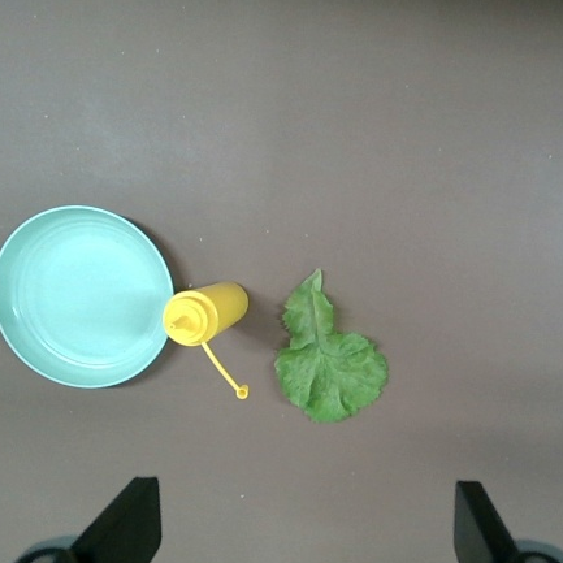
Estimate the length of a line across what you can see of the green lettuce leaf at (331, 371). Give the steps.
Real span ≈ 14.3 cm
Edges: (284, 308), (360, 410)
Span in pixels = √((360 - 284)² + (410 - 308)²) = 127 px
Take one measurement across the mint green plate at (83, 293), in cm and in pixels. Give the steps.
Real span ≈ 19.7 cm
Edges: (68, 384), (93, 208)
Span in pixels = √((93 - 68)² + (384 - 208)²) = 178 px
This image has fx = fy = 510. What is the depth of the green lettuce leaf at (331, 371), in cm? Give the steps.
Distance = focal length · real span / span in pixels = 510 · 14.3 / 127 = 57.4 cm
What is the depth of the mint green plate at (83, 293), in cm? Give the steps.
Distance = focal length · real span / span in pixels = 510 · 19.7 / 178 = 56.4 cm
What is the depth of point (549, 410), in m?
0.575
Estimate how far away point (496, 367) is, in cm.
56.9
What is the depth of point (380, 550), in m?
0.602
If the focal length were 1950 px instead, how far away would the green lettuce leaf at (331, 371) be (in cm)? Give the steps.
Distance = focal length · real span / span in pixels = 1950 · 14.3 / 127 = 219.6 cm
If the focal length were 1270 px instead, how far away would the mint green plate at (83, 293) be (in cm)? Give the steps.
Distance = focal length · real span / span in pixels = 1270 · 19.7 / 178 = 140.6 cm
